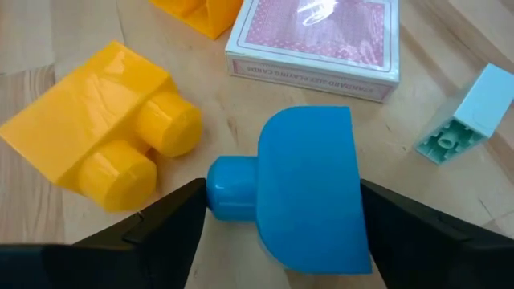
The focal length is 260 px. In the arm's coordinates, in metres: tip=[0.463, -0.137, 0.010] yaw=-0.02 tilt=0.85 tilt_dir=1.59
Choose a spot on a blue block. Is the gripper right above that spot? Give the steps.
Blue block: pixel (309, 189)
Where the gripper would land: (282, 192)
Offset right in the image ~ 0.008 m
Offset up in the image ~ -0.005 m
Image right, in the arm's axes = (cos(yaw), sin(yaw)) = (cos(-0.02), sin(-0.02)) = (1.000, -0.020)
Image up, in the arm's axes = (-sin(yaw), cos(yaw)) = (0.020, 1.000)
Move = offset right * image right + offset up * image up = 0.008 * (1.000, -0.020) + (-0.005) * (0.020, 1.000) = (0.008, -0.005) m
Target = tip + move = (0.463, -0.137) + (0.008, -0.005) = (0.471, -0.142) m
Length of the move = sqrt(0.008**2 + (-0.005)**2) = 0.009 m
Lined up (within 0.02 m)? 0.009 < 0.02, so yes
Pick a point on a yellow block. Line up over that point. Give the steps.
Yellow block: pixel (104, 144)
Where the gripper would land: (282, 192)
Offset right in the image ~ -0.072 m
Offset up in the image ~ 0.015 m
Image right, in the arm's axes = (cos(yaw), sin(yaw)) = (cos(-0.02), sin(-0.02)) = (1.000, -0.020)
Image up, in the arm's axes = (-sin(yaw), cos(yaw)) = (0.020, 1.000)
Move = offset right * image right + offset up * image up = -0.072 * (1.000, -0.020) + 0.015 * (0.020, 1.000) = (-0.072, 0.016) m
Target = tip + move = (0.463, -0.137) + (-0.072, 0.016) = (0.391, -0.121) m
Length of the move = sqrt((-0.072)**2 + 0.016**2) = 0.074 m
Already lined up (within 0.02 m)? 0.074 >= 0.02, so no
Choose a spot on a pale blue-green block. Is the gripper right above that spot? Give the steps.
Pale blue-green block: pixel (474, 112)
Where the gripper would land: (282, 192)
Offset right in the image ~ 0.079 m
Offset up in the image ~ 0.029 m
Image right, in the arm's axes = (cos(yaw), sin(yaw)) = (cos(-0.02), sin(-0.02)) = (1.000, -0.020)
Image up, in the arm's axes = (-sin(yaw), cos(yaw)) = (0.020, 1.000)
Move = offset right * image right + offset up * image up = 0.079 * (1.000, -0.020) + 0.029 * (0.020, 1.000) = (0.080, 0.027) m
Target = tip + move = (0.463, -0.137) + (0.080, 0.027) = (0.543, -0.110) m
Length of the move = sqrt(0.080**2 + 0.027**2) = 0.084 m
Lined up (within 0.02 m)? 0.084 >= 0.02, so no
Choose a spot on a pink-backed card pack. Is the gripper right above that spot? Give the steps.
Pink-backed card pack: pixel (317, 40)
Where the gripper would land: (282, 192)
Offset right in the image ~ 0.021 m
Offset up in the image ~ 0.083 m
Image right, in the arm's axes = (cos(yaw), sin(yaw)) = (cos(-0.02), sin(-0.02)) = (1.000, -0.020)
Image up, in the arm's axes = (-sin(yaw), cos(yaw)) = (0.020, 1.000)
Move = offset right * image right + offset up * image up = 0.021 * (1.000, -0.020) + 0.083 * (0.020, 1.000) = (0.023, 0.083) m
Target = tip + move = (0.463, -0.137) + (0.023, 0.083) = (0.486, -0.054) m
Length of the move = sqrt(0.023**2 + 0.083**2) = 0.086 m
Lined up (within 0.02 m)? 0.086 >= 0.02, so no
